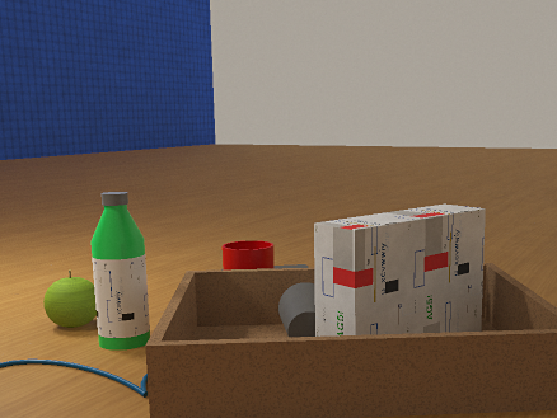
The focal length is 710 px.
From the camera, how far is the bottle @ (120,277)?
Approximately 83.1 centimeters
How far from the camera would you say pixel (462,184) is?
Approximately 262.6 centimeters
i need the depth for the box @ (399,272)
Approximately 74.5 centimeters
